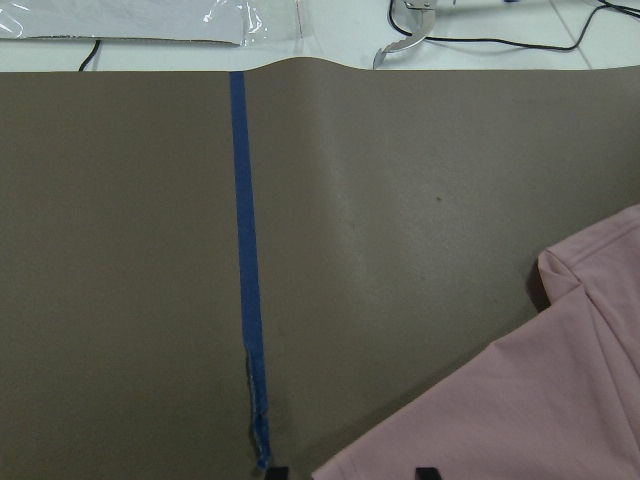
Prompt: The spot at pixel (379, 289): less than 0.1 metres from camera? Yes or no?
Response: No.

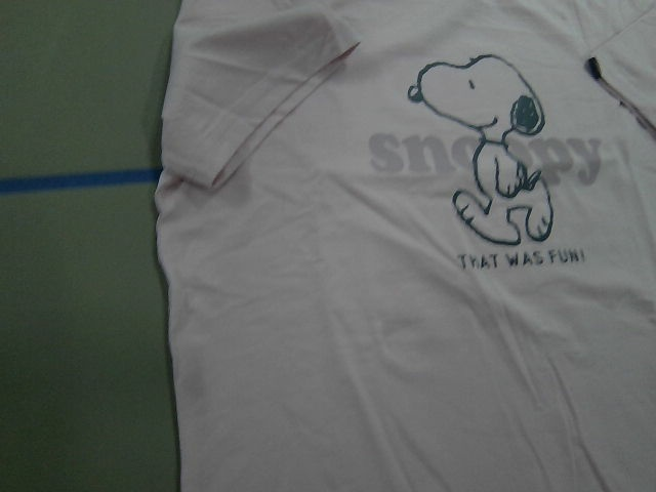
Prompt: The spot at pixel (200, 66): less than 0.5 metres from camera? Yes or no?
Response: Yes.

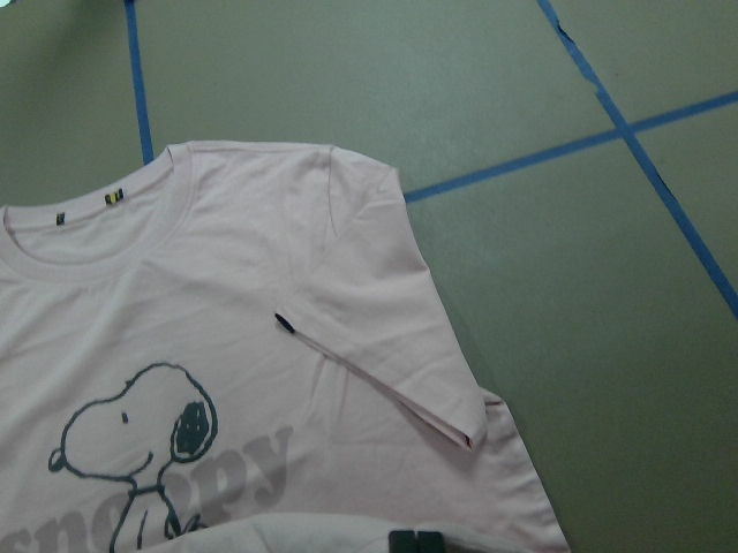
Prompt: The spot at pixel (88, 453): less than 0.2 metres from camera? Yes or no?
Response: No.

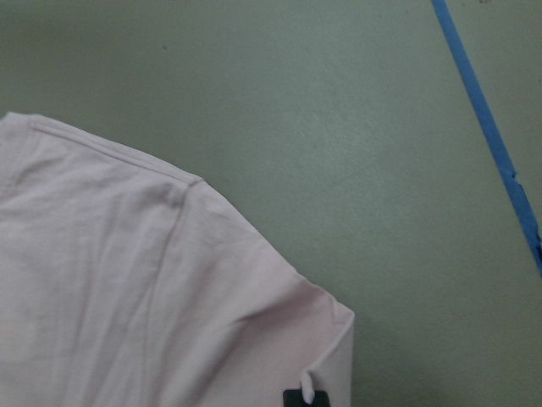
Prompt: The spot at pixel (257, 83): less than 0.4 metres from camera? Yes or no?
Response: Yes.

